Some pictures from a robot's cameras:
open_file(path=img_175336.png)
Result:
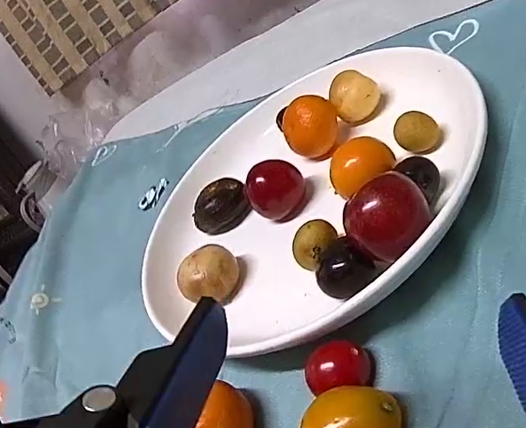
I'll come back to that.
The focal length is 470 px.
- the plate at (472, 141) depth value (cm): 21.5
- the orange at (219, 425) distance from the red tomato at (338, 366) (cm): 6.6
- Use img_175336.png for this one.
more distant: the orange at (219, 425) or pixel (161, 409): orange at (219, 425)
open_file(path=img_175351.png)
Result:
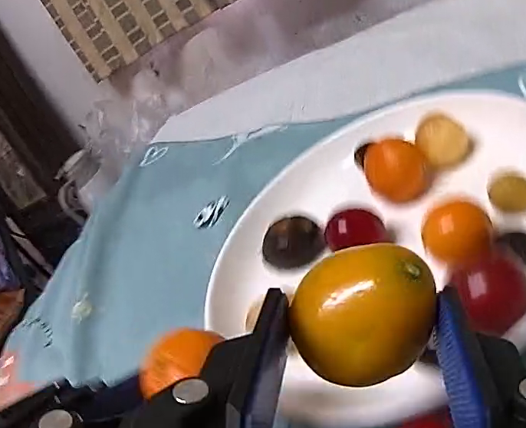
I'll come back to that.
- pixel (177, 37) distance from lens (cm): 127.4
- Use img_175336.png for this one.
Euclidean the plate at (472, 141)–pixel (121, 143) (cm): 64.3
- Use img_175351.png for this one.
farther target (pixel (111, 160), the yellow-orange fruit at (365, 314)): pixel (111, 160)
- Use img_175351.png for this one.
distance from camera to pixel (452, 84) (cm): 38.2
